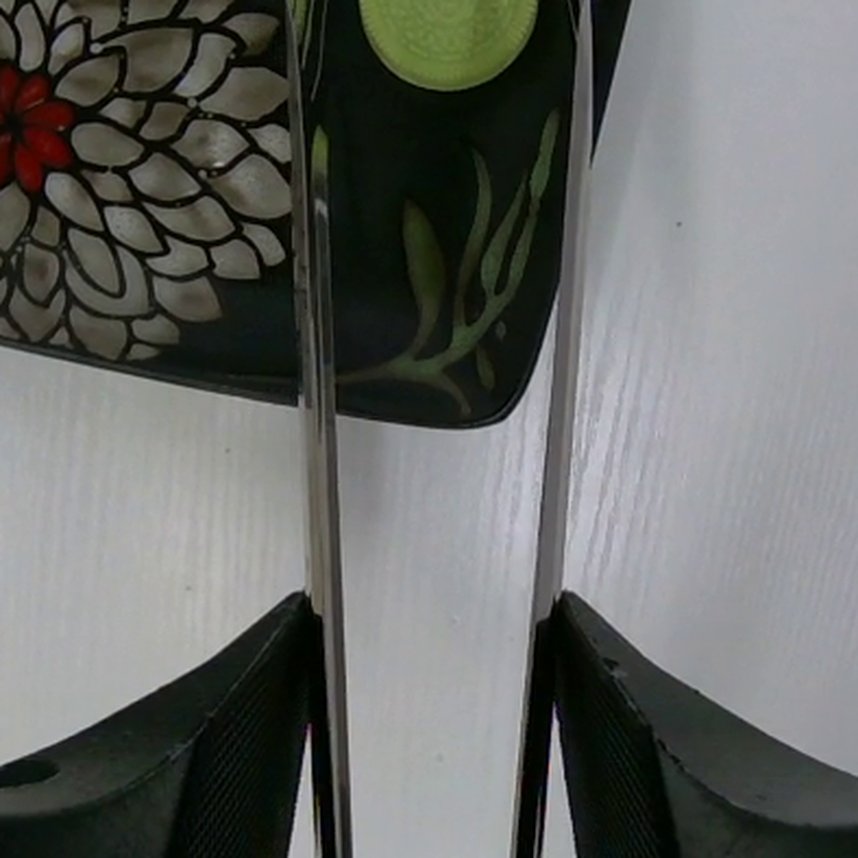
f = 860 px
which way does the green round need to move to get to the black floral plate seen at (31, 155)? left or right? Format: JSON
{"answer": "left"}
To put the green round at the black floral plate seen at (31, 155), which way in the frame must it move? Answer with up or down. Format: JSON
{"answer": "down"}
